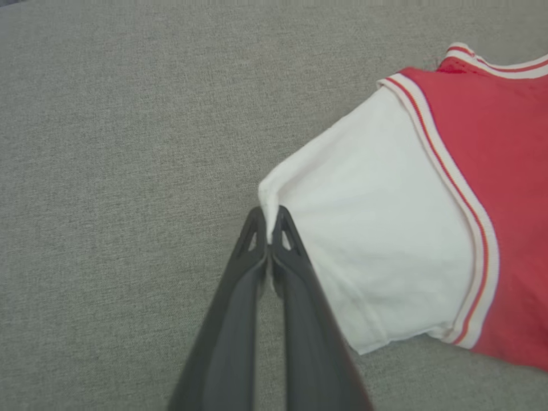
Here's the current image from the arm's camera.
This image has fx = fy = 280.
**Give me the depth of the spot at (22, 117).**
about 183 mm

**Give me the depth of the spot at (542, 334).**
about 159 mm

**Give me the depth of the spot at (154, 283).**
about 157 mm

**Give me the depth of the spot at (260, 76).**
about 204 mm

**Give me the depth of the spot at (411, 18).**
about 238 mm

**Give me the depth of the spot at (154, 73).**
about 199 mm

